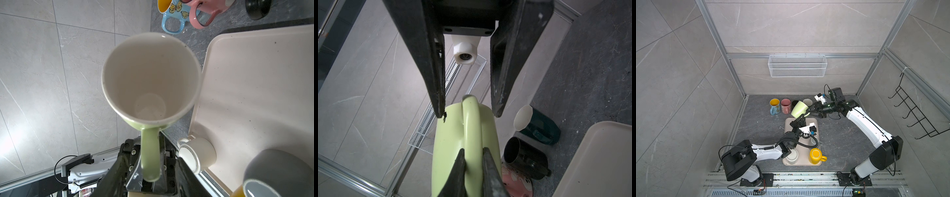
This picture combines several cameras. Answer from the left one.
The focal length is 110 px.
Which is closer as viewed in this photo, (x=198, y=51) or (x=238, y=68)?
(x=238, y=68)

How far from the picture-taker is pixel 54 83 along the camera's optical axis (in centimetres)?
54.7

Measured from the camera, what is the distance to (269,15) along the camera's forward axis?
8.57 inches

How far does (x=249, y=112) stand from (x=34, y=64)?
804mm

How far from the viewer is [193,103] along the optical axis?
0.07 meters

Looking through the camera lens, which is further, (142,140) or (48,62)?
(48,62)

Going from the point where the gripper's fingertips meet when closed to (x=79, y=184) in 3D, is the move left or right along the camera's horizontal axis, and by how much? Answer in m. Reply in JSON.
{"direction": "left", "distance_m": 0.208}

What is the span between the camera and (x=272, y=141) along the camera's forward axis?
227 millimetres

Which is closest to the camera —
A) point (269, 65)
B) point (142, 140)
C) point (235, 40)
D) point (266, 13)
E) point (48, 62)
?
point (142, 140)

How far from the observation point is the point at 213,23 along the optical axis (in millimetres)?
310

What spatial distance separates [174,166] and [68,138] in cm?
70.9

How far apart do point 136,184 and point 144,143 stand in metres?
0.10

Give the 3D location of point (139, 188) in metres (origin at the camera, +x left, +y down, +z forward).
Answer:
(0.014, 0.114, 0.151)

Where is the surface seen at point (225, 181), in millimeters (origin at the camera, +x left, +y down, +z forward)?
(-220, 224, 319)

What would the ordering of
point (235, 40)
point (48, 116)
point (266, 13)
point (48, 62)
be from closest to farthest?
point (266, 13), point (235, 40), point (48, 62), point (48, 116)

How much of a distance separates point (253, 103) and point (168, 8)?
0.997ft

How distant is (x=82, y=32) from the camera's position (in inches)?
21.18

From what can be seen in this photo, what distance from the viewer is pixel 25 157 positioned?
58.3cm

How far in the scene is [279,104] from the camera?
21.4 cm

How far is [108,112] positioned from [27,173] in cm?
52.1

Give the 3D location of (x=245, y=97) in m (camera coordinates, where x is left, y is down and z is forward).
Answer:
(-0.226, -0.003, 0.259)

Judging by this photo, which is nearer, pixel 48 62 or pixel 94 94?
pixel 48 62

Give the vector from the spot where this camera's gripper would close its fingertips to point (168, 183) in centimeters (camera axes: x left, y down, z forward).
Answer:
(-2.9, 6.7, 6.9)

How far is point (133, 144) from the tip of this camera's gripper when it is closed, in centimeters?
10.4

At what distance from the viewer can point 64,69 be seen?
549mm

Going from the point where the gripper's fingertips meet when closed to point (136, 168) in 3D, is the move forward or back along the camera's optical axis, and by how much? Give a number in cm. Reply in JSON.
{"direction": "forward", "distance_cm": 5.1}

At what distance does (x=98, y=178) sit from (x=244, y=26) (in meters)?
0.54
